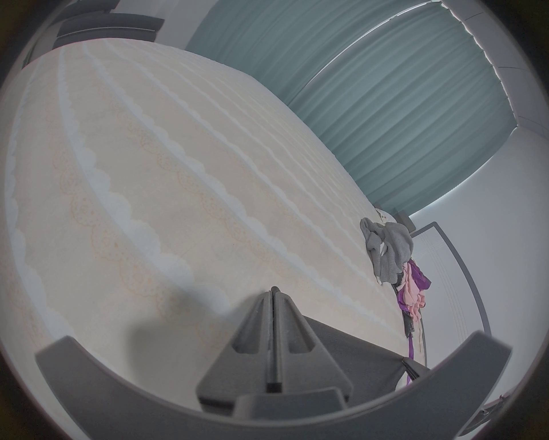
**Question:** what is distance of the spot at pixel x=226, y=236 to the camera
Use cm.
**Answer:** 11.5 centimeters.

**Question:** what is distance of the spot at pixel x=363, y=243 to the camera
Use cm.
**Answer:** 36.1 centimeters.

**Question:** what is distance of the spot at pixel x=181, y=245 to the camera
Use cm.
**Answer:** 8.9 centimeters.

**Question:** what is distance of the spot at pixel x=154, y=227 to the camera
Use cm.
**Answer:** 8.1 centimeters.

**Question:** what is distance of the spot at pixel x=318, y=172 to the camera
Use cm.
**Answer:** 39.7 centimeters.

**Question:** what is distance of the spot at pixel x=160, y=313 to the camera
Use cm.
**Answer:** 6.1 centimeters.

